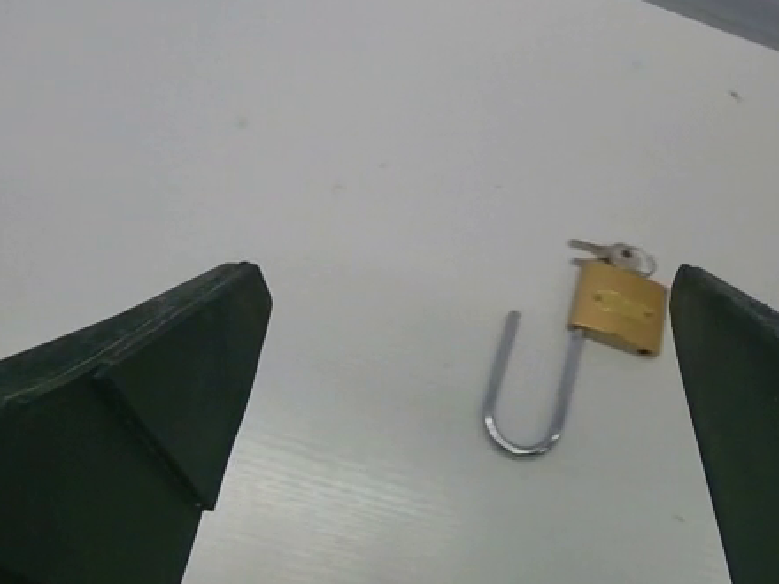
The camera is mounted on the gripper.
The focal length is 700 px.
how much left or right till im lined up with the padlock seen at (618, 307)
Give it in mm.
right 81
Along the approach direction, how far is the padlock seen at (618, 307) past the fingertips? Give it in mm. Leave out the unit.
130
